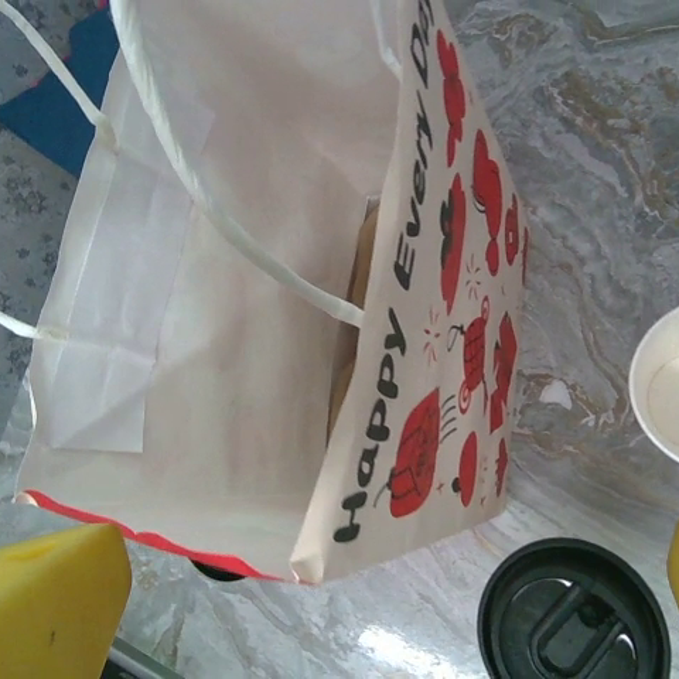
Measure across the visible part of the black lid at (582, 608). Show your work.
Actual size ~ 8.3 cm
Endpoints: (480, 608), (659, 608)
Size in pixels = 659 - 480 = 179 px
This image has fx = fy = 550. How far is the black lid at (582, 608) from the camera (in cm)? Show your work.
Depth = focal length * actual size / size in pixels = 550 * 8.3 / 179 = 25.5 cm
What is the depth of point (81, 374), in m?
0.200
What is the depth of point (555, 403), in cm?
37.8
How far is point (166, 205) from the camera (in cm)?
23.1
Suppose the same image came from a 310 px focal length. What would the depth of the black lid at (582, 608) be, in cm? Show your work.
Depth = focal length * actual size / size in pixels = 310 * 8.3 / 179 = 14.4 cm
